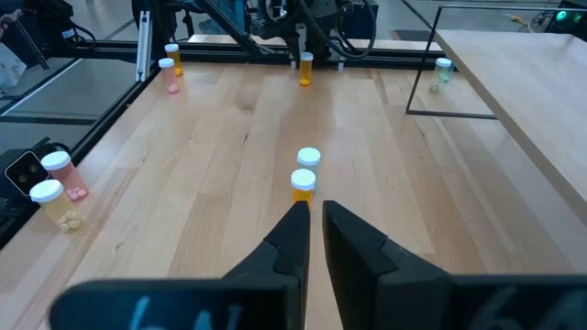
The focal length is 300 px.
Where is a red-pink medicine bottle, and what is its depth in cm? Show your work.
Location: (56, 161)
Opposite edges: (49, 153), (84, 195)
Apparent size = √((84 − 49)² + (195 − 153)²) = 55 px
Real size ≈ 6.5 cm
Depth = focal length × real size / apparent size = 300 × 6.5 / 55 = 35.5 cm
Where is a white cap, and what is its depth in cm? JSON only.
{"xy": [48, 189], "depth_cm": 30.0}
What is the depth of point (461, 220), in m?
0.354
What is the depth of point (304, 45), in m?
0.636
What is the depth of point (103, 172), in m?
0.408
